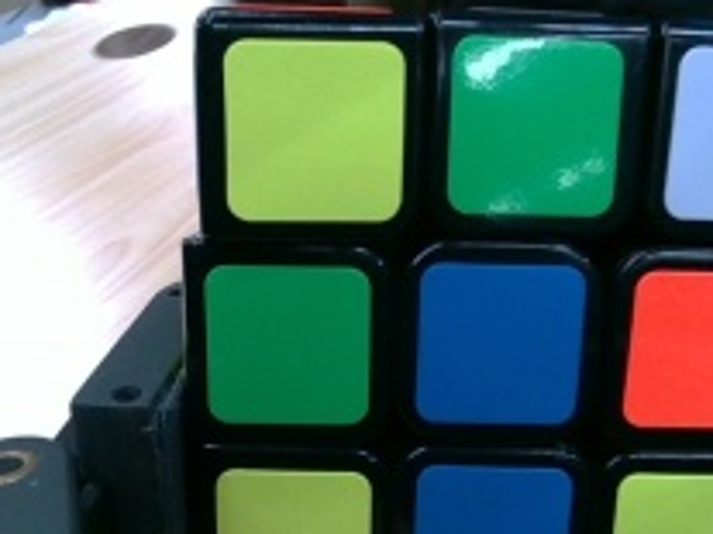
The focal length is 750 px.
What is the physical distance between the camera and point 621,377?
0.076m

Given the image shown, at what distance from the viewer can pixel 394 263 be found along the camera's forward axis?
77mm

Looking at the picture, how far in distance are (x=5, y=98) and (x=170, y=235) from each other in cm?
18.7

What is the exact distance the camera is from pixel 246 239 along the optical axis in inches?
3.04

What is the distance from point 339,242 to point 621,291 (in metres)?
0.029

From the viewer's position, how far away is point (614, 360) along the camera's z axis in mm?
76

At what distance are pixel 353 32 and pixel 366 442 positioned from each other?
42mm

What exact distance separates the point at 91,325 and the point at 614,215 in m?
0.215

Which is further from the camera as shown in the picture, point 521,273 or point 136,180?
point 136,180

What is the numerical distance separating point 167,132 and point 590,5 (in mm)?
302

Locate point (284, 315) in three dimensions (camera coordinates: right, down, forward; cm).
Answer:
(-0.7, 0.5, 7.7)

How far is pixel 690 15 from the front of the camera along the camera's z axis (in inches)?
3.01

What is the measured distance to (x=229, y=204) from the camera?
3.01 inches

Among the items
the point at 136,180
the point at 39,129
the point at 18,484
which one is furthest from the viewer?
the point at 39,129

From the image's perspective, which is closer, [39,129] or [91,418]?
[91,418]

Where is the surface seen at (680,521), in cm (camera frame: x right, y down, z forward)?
(3.5, 2.7, 7.7)

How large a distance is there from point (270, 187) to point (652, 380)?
0.044 m

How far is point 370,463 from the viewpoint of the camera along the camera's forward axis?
79 mm

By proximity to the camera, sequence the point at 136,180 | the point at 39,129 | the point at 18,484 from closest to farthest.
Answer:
1. the point at 18,484
2. the point at 136,180
3. the point at 39,129

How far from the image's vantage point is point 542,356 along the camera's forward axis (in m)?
0.076

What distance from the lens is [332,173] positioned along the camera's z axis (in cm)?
7.5

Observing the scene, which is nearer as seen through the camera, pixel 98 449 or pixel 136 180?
pixel 98 449

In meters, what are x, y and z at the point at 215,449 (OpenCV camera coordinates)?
(-0.015, 0.020, 0.080)
